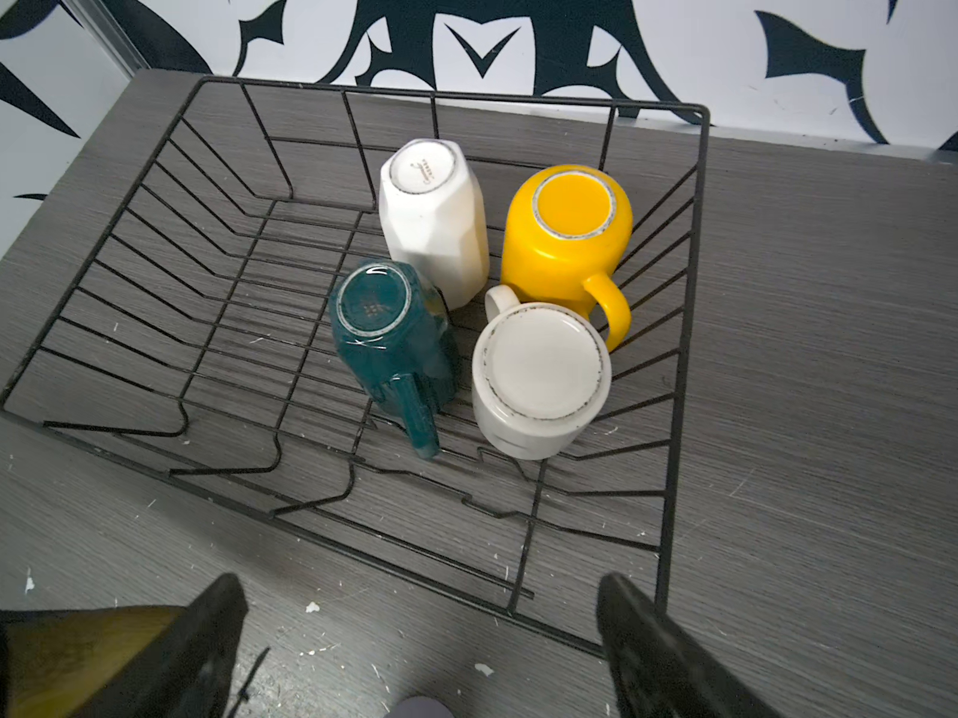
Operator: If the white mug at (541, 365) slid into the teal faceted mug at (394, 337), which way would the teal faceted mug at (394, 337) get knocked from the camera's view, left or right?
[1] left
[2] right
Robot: [1]
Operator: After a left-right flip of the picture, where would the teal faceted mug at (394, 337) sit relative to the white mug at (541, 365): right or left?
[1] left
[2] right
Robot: [2]
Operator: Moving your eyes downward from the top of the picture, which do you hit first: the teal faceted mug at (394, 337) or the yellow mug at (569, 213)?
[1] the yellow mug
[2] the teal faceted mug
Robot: [1]
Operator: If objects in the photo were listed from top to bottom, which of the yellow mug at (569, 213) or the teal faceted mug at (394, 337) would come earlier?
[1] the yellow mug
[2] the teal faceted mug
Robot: [1]
